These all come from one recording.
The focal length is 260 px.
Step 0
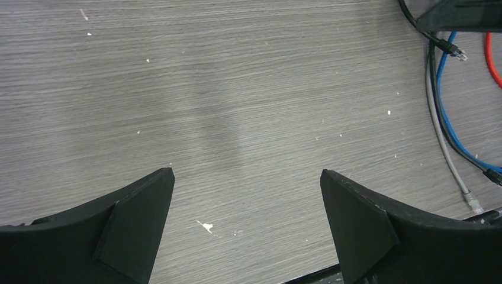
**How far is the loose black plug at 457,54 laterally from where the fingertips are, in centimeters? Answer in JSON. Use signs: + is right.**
{"right_cm": 28.7}

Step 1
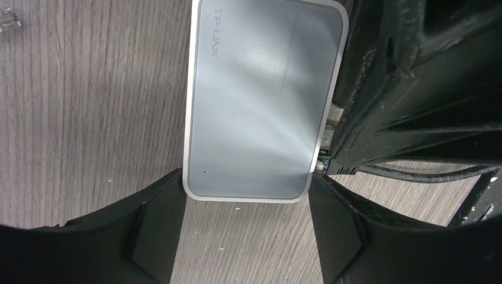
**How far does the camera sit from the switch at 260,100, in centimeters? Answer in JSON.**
{"result_cm": 12.1}

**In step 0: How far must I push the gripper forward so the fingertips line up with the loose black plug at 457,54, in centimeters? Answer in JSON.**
{"result_cm": 23.3}

